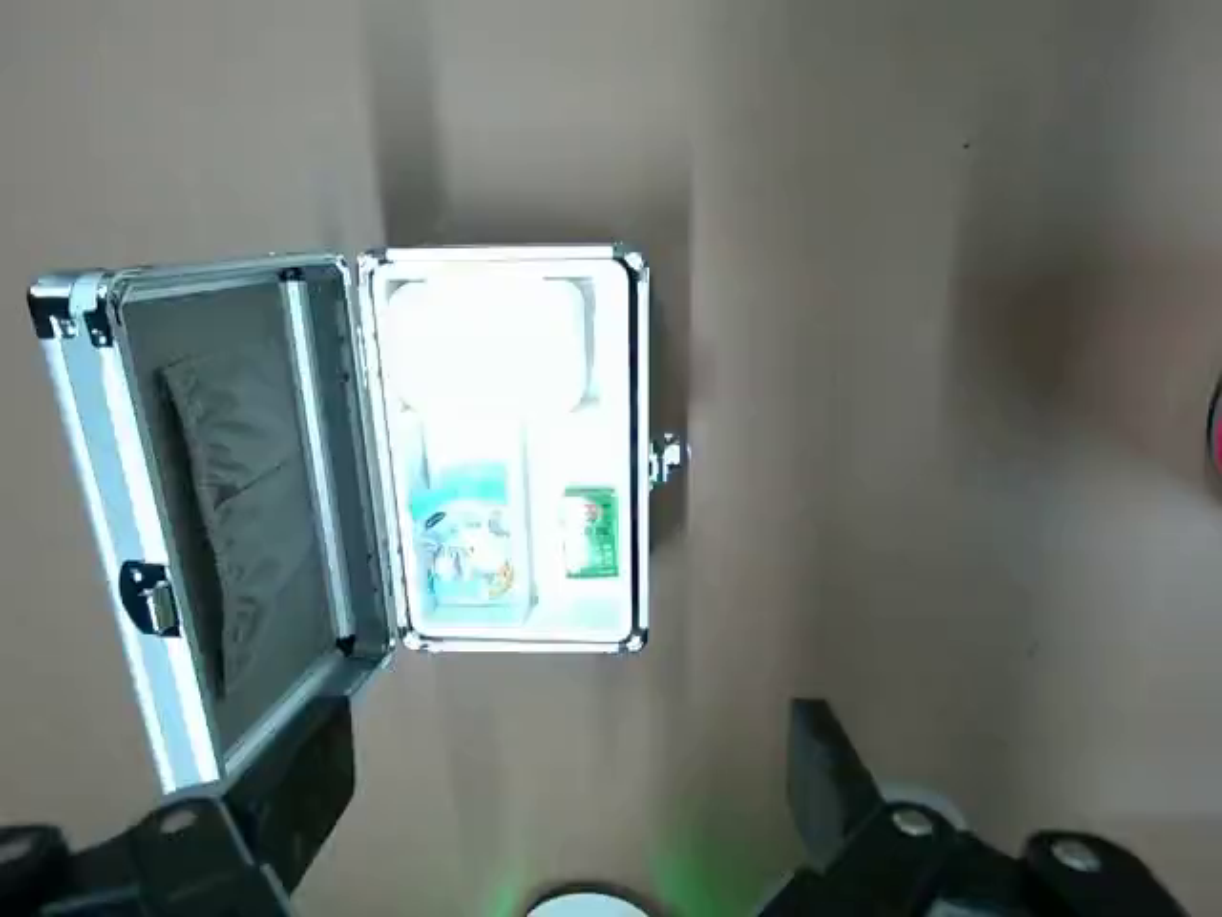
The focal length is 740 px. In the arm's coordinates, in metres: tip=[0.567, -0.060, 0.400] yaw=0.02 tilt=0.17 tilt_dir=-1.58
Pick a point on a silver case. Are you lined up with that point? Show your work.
Silver case: at (505, 384)
Spot straight below the gripper: (611, 405)
Error right in the image ≈ -0.062 m
Error up in the image ≈ 0.015 m
Image right, in the arm's axes = (cos(yaw), sin(yaw)) = (cos(0.02), sin(0.02)) = (1.000, 0.020)
Image up, in the arm's axes = (-sin(yaw), cos(yaw)) = (-0.020, 1.000)
Move = error right · image right + error up · image up = -0.062 · (1.000, 0.020) + 0.015 · (-0.020, 1.000) = (-0.062, 0.014) m
Goal = tip + move = (0.567, -0.060) + (-0.062, 0.014) = (0.505, -0.046) m
Distance to move = √((-0.062)² + 0.014²) = 0.064 m
Lined up (within 0.02 m)? 0.064 ≥ 0.02, so no
